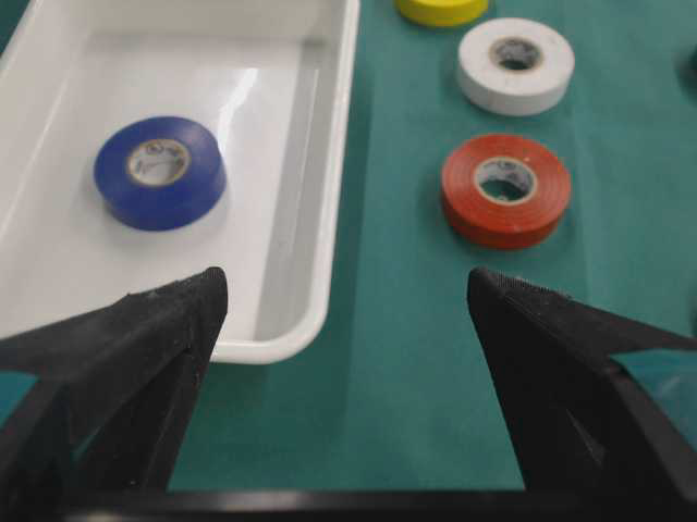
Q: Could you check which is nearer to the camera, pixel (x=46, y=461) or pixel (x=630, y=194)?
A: Going with pixel (x=46, y=461).
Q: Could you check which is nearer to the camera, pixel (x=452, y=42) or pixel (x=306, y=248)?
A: Going with pixel (x=306, y=248).
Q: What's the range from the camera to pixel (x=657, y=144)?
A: Roughly 0.442 meters from the viewpoint.
